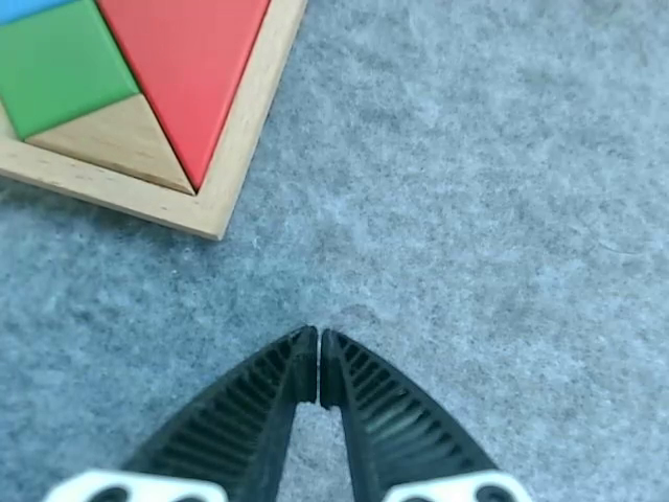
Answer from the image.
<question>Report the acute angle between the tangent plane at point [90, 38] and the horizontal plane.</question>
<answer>2 deg.</answer>
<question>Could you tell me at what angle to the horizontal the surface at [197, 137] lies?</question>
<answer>2 deg.</answer>
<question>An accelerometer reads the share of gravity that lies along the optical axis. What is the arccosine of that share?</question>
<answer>14 deg.</answer>
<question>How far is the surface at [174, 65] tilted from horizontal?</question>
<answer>2 deg.</answer>
